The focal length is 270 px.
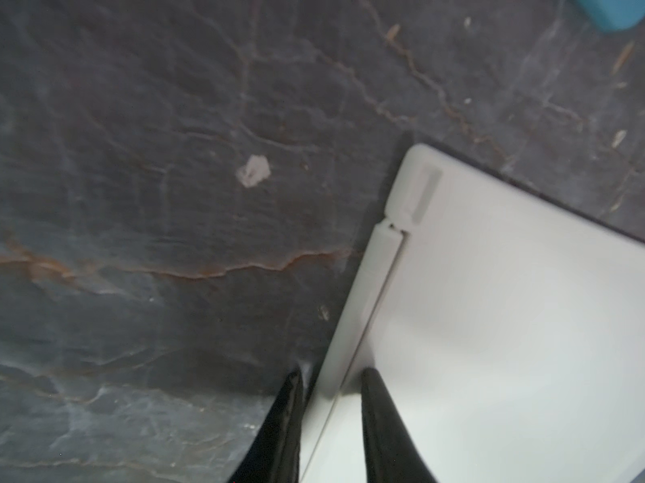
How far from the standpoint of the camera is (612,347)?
10.8 cm

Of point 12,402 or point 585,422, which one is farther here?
point 585,422

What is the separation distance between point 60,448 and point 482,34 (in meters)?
0.164

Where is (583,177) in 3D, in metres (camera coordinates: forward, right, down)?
(0.080, 0.079, -0.018)

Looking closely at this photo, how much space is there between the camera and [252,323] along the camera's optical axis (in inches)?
3.22

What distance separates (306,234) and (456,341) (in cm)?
6.6

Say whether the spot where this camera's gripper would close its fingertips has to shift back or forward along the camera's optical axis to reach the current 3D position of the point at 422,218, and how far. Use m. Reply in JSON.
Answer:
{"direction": "back", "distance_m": 0.021}

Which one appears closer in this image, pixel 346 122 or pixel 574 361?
pixel 346 122

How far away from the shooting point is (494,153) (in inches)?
2.84

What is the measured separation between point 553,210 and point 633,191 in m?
0.031

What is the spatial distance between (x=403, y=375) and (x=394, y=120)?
8.2 cm

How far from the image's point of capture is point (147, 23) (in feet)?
0.167

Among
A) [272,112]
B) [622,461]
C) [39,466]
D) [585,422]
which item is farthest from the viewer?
[622,461]

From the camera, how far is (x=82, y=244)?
0.214 ft

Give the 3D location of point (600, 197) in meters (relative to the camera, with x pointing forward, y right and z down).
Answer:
(0.084, 0.089, -0.013)

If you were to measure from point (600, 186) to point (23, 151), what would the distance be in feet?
0.493

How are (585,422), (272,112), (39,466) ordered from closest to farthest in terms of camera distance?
(272,112), (39,466), (585,422)

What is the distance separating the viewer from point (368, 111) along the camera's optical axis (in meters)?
0.063

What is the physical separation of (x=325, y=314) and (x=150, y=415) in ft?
0.214

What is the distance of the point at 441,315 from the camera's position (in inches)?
3.56

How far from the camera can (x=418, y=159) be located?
6.8cm

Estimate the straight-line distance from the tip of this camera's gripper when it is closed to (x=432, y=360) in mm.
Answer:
39

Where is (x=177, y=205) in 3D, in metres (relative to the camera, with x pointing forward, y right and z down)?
(0.065, -0.034, -0.008)

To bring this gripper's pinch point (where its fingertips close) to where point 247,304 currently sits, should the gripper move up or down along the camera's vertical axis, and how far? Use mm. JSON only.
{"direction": "up", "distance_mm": 31}

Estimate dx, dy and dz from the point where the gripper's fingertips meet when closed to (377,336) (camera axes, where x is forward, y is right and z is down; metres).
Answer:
(-0.006, 0.016, -0.019)

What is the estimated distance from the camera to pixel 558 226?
84mm

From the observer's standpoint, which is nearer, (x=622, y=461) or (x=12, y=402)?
(x=12, y=402)
